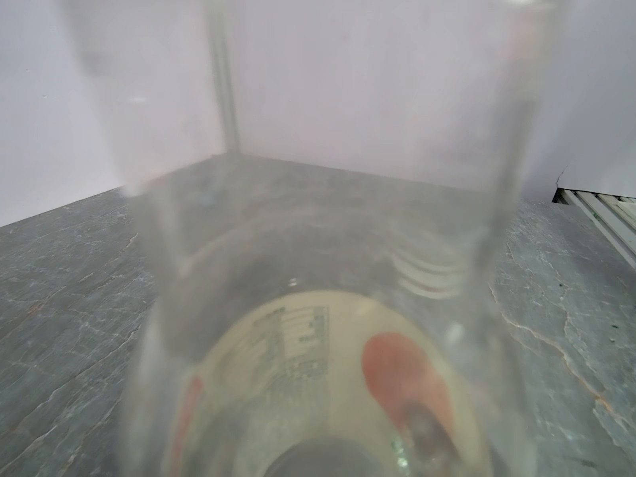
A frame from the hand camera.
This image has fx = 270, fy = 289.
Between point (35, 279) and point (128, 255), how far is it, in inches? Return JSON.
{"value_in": 3.0}
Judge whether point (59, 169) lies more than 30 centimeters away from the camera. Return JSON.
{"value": true}
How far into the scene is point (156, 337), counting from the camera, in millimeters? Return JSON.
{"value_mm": 203}
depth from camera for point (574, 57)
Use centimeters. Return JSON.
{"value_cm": 39.1}
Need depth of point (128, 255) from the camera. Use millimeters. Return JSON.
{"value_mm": 294}
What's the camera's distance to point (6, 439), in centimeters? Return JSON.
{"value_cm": 15.0}
